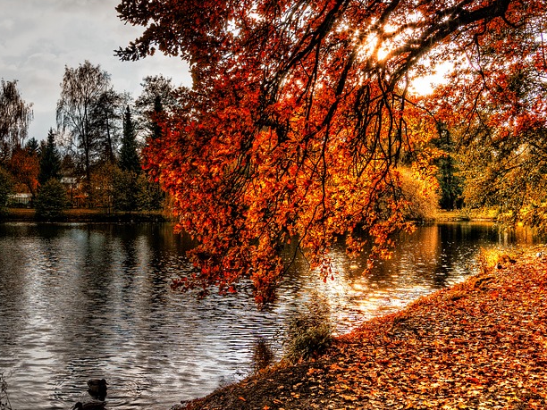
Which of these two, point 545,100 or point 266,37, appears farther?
point 545,100

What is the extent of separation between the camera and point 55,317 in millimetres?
15002

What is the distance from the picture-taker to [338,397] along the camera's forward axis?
699cm

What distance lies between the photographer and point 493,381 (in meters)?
6.53

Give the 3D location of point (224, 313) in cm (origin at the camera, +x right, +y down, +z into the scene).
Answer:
(-156, 337, 1589)

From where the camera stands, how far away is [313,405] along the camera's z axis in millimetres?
6815

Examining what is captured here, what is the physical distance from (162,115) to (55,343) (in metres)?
8.30

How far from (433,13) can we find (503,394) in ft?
20.8

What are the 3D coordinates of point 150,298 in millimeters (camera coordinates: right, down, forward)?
(-4366, 3297, 17707)

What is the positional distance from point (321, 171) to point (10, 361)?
326 inches

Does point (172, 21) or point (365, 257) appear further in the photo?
point (365, 257)

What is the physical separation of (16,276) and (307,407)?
18.8 meters

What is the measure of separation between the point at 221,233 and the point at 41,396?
5222 mm

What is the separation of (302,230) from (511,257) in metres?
14.8

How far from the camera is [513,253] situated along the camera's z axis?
80.7 ft

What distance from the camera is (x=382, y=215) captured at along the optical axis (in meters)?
10.1

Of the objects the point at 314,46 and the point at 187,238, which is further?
the point at 187,238

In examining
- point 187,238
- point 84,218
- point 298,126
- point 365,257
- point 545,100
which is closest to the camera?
point 298,126

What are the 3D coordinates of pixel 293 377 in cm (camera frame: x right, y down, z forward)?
(29, 271, 813)

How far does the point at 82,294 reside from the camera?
18.3 m

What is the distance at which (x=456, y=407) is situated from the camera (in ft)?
19.5

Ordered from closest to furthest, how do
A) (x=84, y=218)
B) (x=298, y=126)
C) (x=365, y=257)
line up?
(x=298, y=126) → (x=365, y=257) → (x=84, y=218)

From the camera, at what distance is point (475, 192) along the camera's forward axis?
59.2 ft
